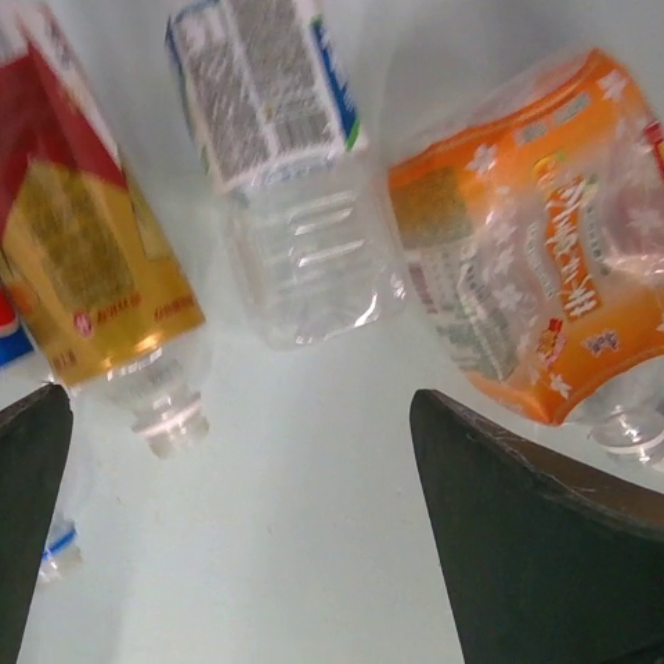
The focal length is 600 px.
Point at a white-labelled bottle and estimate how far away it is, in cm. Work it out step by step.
Position in the image: (278, 134)
Opposite edges: (215, 181), (364, 135)
Size in pixels = sqrt((364 - 215)^2 + (181 - 135)^2) = 156 px
Physical size ≈ 6.2 cm
Distance = focal length * physical size / size in pixels = 600 * 6.2 / 156 = 23.8 cm
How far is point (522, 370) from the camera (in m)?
0.264
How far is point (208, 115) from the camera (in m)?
0.229
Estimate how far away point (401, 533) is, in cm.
29.8
